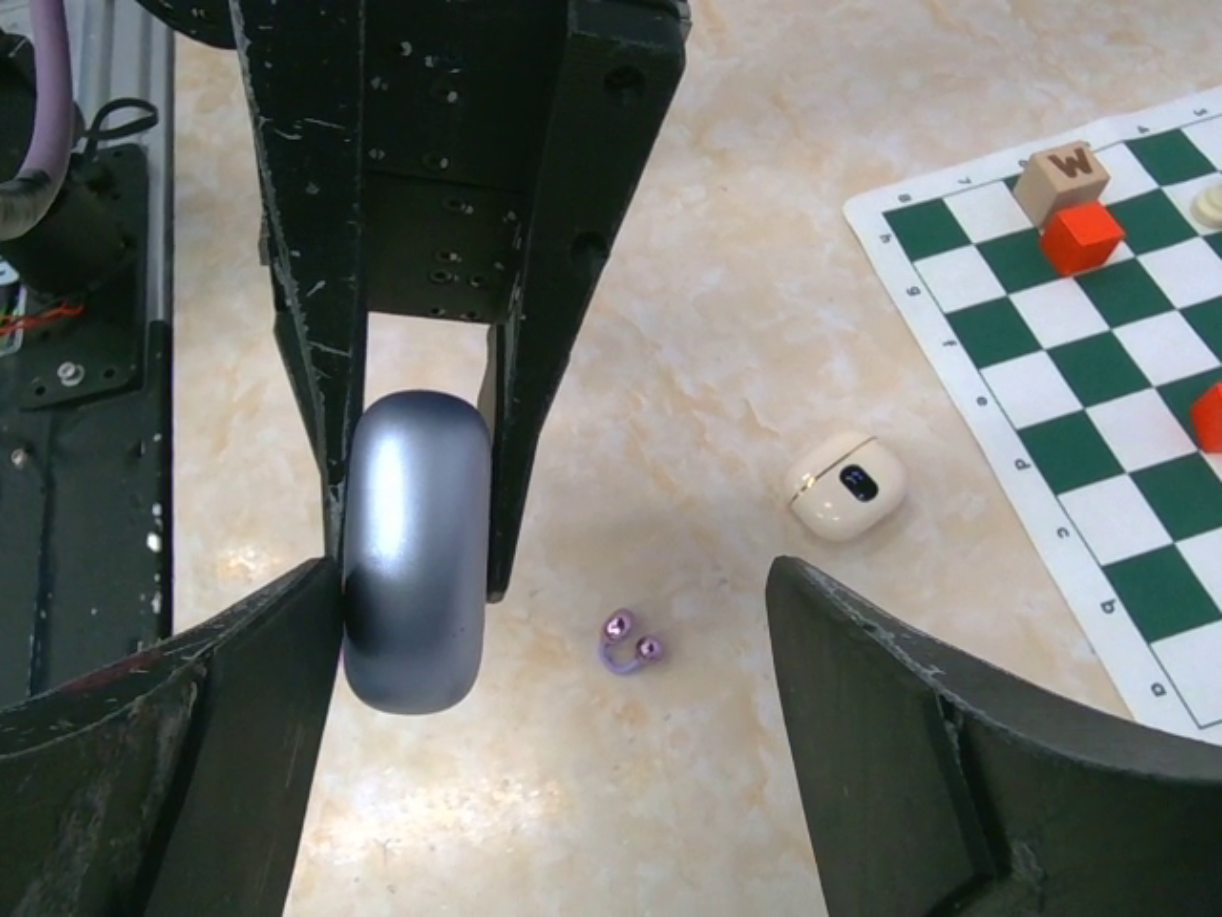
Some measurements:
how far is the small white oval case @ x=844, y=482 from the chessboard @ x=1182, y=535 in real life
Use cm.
15.6 cm.

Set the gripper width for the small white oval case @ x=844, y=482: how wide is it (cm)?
5.3 cm.

